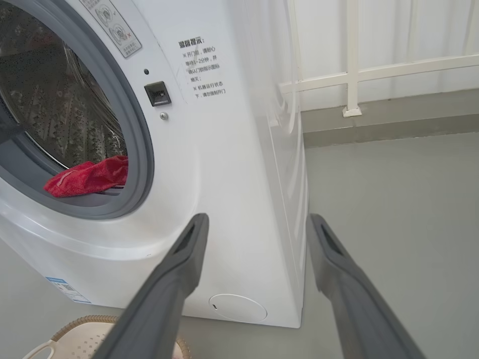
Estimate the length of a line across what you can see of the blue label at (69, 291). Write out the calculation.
Real size ~ 10.4 cm
Endpoints: (51, 277), (84, 303)
Size in the image = sqrt((84 - 51)**2 + (303 - 277)**2) = 42 px
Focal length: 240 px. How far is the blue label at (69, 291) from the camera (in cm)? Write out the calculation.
Depth = focal length * real size / size in the image = 240 * 10.4 / 42 = 59.4 cm
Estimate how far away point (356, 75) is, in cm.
90.1
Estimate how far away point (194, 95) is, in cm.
21.7
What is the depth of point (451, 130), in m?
0.817
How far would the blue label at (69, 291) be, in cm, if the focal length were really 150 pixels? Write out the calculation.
Depth = focal length * real size / size in the image = 150 * 10.4 / 42 = 37.1 cm
